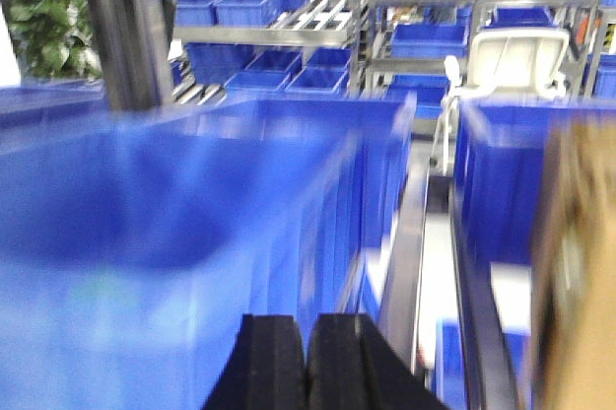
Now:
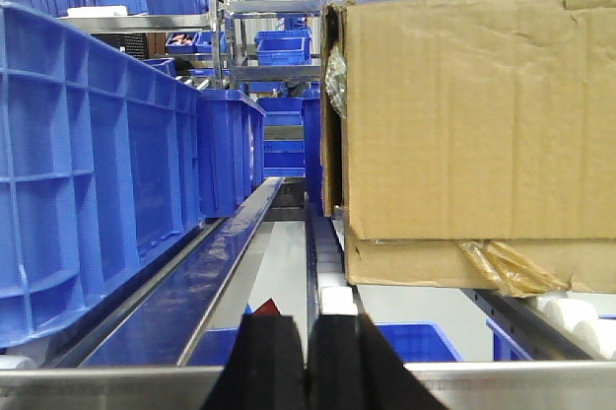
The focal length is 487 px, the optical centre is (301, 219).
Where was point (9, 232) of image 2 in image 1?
out of view
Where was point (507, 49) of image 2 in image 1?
out of view
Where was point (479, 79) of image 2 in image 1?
out of view
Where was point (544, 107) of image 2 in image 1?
out of view
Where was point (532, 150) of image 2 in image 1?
out of view
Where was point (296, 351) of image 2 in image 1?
on the gripper
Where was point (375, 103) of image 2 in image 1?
out of view
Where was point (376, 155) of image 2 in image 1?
[610, 379]
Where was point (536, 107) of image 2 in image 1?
out of view
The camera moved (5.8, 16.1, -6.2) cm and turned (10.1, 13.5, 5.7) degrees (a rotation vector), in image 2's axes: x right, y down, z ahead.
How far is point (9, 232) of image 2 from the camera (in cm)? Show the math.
In image 1: out of view, so can't triangulate
Depth ≈ 23.9 cm
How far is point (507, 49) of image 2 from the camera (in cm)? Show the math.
In image 1: out of view, so can't triangulate
Depth ≈ 31.5 cm
